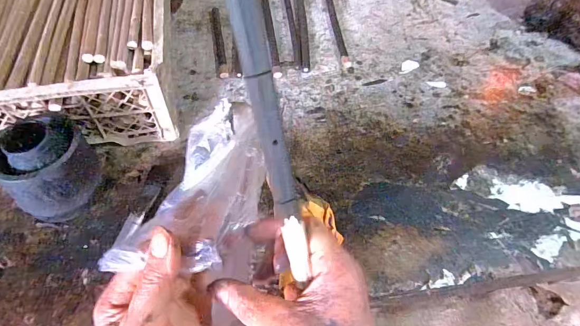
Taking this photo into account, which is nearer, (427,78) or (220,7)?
(427,78)

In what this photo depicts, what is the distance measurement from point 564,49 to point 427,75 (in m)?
0.267

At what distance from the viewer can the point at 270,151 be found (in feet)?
0.661

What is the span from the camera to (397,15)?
71.1cm

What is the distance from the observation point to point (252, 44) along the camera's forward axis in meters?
0.661

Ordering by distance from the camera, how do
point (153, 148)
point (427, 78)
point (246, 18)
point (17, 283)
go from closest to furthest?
point (17, 283) → point (153, 148) → point (427, 78) → point (246, 18)

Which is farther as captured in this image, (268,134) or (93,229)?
(93,229)

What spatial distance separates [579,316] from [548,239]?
0.576 m

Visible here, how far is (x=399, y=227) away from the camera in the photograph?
483mm

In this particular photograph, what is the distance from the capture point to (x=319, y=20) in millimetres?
700

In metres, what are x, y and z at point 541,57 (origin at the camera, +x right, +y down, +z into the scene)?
(0.449, -0.191, 0.655)

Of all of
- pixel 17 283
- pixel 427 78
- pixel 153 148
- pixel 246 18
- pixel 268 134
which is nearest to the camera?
pixel 268 134

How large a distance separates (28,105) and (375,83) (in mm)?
526

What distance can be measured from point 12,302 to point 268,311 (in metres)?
0.354

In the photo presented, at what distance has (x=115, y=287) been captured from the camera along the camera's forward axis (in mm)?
240

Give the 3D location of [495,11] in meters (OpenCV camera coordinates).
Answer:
(0.407, -0.302, 0.717)

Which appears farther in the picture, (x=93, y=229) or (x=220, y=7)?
(x=220, y=7)

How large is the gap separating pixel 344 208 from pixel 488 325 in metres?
0.670

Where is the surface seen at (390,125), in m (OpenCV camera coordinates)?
(0.160, -0.061, 0.577)

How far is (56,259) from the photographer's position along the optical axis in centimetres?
43.5

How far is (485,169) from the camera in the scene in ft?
1.748

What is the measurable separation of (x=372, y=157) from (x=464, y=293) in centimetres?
60.4

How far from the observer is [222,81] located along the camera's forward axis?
614 millimetres
